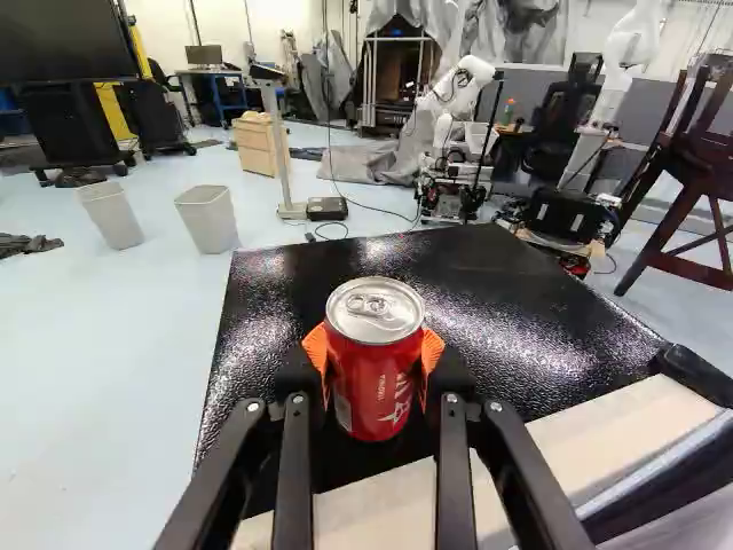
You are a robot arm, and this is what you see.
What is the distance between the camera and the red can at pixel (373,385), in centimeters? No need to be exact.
17 centimeters
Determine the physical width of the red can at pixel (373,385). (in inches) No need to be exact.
2 inches
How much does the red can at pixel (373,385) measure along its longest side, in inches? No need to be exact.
5 inches
